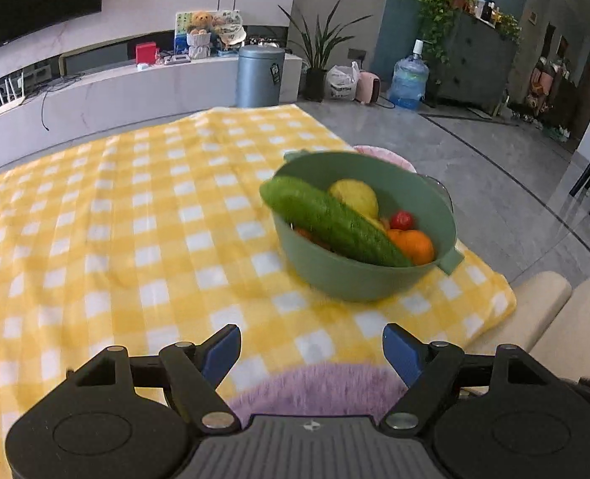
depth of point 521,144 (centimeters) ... 227.9
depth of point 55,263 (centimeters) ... 29.3
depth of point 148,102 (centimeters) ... 145.6
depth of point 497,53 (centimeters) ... 220.5
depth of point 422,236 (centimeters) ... 29.8
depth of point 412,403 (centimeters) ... 6.3
